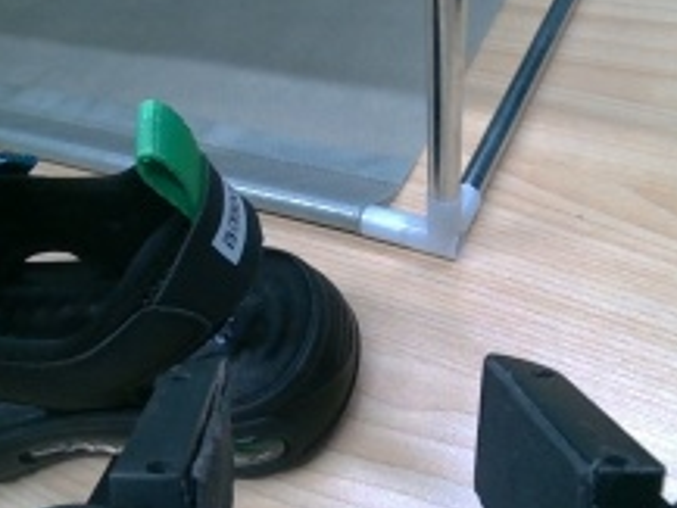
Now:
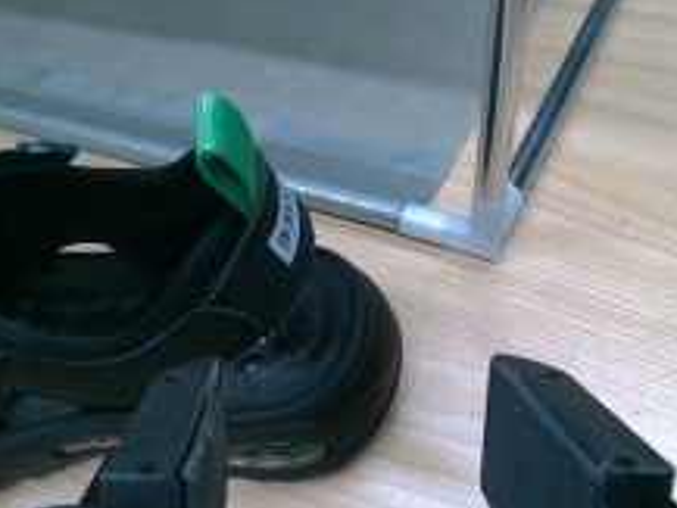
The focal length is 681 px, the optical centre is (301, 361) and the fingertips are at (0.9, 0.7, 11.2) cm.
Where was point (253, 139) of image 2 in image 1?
[200, 145]
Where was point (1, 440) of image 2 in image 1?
out of view
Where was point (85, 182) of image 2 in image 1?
[44, 191]
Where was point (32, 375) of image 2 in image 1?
out of view
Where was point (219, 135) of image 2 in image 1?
[159, 140]
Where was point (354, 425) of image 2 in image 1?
[312, 421]
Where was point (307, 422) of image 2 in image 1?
[265, 419]
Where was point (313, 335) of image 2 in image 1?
[270, 334]
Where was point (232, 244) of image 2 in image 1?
[177, 245]
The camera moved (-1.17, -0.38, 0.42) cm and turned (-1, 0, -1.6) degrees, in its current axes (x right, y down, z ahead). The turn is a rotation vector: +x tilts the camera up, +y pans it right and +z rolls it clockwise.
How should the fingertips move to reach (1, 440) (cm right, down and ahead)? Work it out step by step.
Same point in image 1: out of view, so can't triangulate
Depth: about 19.6 cm
Right of the camera = (x - centre x) * depth / focal length = (1 - 301) * 19.6 / 681 = -8.6 cm
Down from the camera = (y - centre y) * depth / focal length = (440 - 361) * 19.6 / 681 = 2.3 cm
From the fingertips = (right, down, depth) - fingertips = (-8.6, 2.3, 19.6) - (0.9, 0.7, 11.2) = (-9.5, 1.6, 8.4) cm
Between the fingers? no
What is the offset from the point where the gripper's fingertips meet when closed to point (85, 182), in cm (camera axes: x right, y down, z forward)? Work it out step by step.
Same point in image 1: (44, 191)
Lens distortion: small
Corrected for the turn = (44, 191) rotated by (1, 0, 1.6) degrees = (48, 171)
Disparity in x = 48 - 85 = -37 px
Pixels from centre = 48 - 301 = -253 px
Depth = (focal length * move right - pixels from centre * move ahead) / disparity = (681 * (-1.17) - (-253) * 0.42) / (-37) = (-796.77 - (-106.26)) / (-37) = -690.51 / (-37) = 18.7 cm
Right of the camera = (x - centre x) * depth / focal length = (85 - 301) * 18.7 / 681 = -5.9 cm
Down from the camera = (y - centre y) * depth / focal length = (182 - 361) * 18.7 / 681 = -4.9 cm
From the fingertips = (right, down, depth) - fingertips = (-5.9, -4.9, 18.7) - (0.9, 0.7, 11.2) = (-6.8, -5.6, 7.5) cm
Between the fingers? no
